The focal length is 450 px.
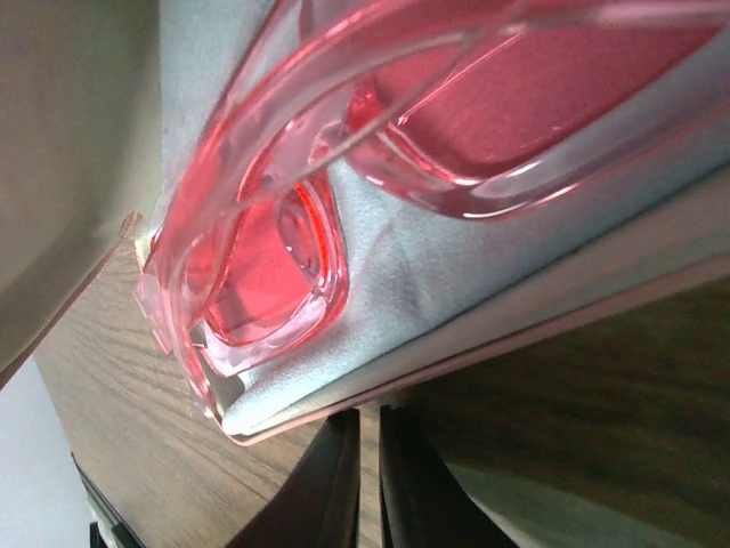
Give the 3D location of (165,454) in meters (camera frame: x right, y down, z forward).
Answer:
(-0.109, 0.100, 0.245)

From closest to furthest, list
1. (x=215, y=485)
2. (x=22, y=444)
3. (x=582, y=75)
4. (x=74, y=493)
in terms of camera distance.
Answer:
(x=582, y=75) < (x=215, y=485) < (x=22, y=444) < (x=74, y=493)

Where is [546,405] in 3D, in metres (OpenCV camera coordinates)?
(0.029, 0.021, 0.070)

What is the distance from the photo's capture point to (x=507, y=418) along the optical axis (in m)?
0.076

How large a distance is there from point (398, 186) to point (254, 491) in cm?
14.6

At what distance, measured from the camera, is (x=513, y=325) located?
0.215 ft

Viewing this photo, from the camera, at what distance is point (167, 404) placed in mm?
214

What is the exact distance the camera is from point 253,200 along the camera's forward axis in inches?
3.59

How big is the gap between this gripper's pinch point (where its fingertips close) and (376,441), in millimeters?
8

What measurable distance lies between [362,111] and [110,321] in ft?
0.741

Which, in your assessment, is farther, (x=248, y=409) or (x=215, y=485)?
(x=215, y=485)

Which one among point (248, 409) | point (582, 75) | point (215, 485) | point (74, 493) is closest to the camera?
point (582, 75)

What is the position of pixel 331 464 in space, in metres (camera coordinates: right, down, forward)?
(-0.005, 0.029, 0.069)

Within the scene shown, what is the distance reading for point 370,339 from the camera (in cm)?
8.2

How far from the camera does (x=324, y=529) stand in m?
0.055

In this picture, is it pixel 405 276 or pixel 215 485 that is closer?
pixel 405 276

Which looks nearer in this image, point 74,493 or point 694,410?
point 694,410

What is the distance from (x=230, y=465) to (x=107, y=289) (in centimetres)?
11.2

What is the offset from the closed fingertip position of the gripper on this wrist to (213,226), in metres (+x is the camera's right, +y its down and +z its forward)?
(-0.036, -0.045, 0.007)

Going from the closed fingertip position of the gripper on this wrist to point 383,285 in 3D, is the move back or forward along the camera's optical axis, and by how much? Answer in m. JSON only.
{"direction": "back", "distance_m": 0.018}

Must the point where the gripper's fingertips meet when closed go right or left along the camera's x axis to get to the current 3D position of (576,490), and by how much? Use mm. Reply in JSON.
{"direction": "right", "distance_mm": 33}

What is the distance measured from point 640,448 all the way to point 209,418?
0.156 metres

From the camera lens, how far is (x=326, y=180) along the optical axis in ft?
0.256

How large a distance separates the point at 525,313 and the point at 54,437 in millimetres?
744

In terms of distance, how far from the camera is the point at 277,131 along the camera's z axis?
0.083m

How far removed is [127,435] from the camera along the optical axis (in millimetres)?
303

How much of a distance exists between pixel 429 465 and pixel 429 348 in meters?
0.018
